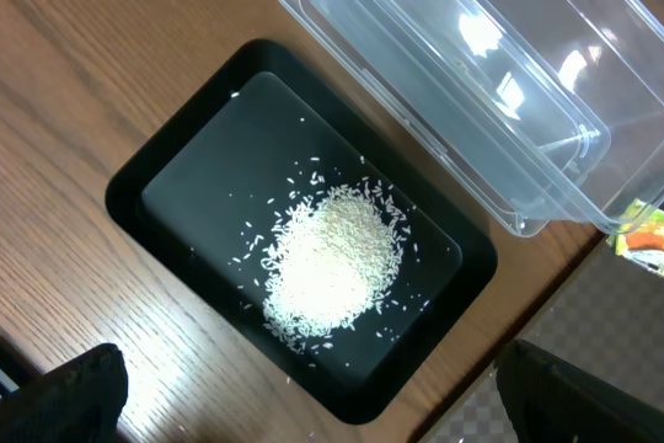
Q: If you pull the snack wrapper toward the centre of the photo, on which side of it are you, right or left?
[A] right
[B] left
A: [B] left
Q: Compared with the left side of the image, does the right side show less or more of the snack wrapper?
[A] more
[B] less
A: [A] more
